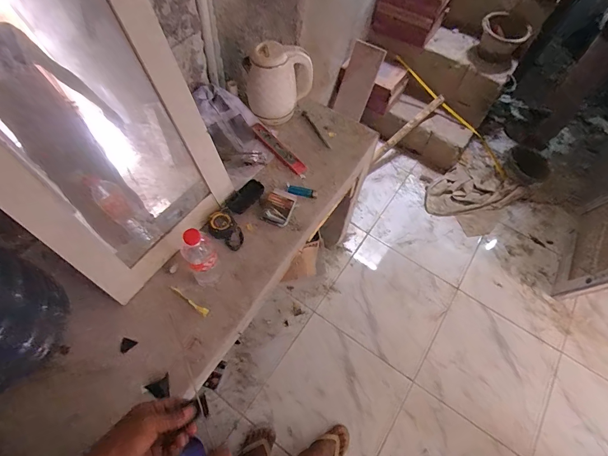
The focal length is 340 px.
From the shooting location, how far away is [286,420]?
4.230 ft

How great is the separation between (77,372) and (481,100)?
6.766 ft

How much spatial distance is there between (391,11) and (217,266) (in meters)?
1.668

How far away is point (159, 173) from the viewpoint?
2.452 ft

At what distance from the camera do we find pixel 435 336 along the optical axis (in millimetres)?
1497

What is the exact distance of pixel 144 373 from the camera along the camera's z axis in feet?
2.362

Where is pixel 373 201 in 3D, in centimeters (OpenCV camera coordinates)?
(37.0, -14.2, 183.7)

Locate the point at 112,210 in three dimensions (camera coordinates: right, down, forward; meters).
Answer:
(-0.446, -0.040, 0.801)

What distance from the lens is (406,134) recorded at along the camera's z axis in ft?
6.331

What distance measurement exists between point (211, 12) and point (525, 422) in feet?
5.852

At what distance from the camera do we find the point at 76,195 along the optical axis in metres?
0.626

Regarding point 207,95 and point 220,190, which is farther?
point 207,95

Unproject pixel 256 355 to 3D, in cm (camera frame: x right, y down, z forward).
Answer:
(-19.2, 51.7, 139.3)

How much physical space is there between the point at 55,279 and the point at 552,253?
2028mm

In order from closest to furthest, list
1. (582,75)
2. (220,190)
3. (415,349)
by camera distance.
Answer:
(220,190)
(415,349)
(582,75)

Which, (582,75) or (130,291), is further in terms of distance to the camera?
(582,75)

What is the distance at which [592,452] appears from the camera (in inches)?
51.67

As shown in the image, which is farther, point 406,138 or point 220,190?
point 406,138

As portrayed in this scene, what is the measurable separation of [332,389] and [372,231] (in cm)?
76.1

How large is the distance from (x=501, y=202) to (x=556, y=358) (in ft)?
2.642

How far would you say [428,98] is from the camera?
1895 mm

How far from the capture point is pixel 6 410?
2.127ft

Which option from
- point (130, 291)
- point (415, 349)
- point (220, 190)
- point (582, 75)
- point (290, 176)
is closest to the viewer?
point (130, 291)
